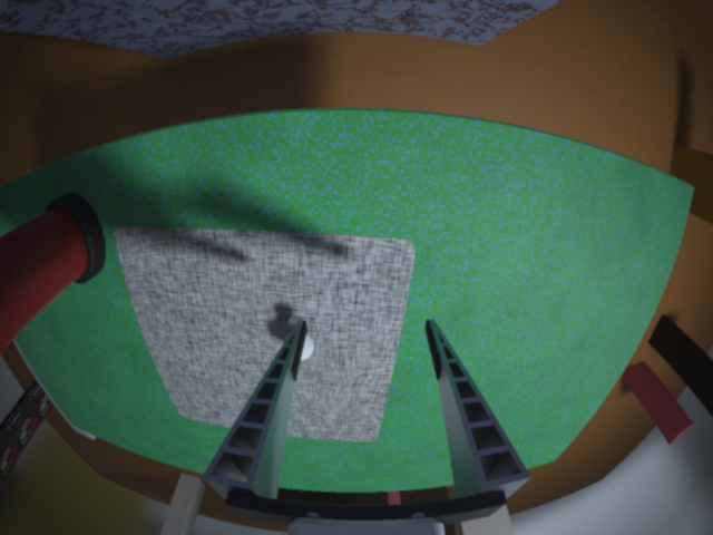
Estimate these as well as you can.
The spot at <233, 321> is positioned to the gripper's left.
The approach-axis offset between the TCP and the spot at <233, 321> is 5 cm.
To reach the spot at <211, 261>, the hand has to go left.
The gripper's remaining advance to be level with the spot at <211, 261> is 5 cm.
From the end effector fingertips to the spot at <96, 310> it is 31 cm.
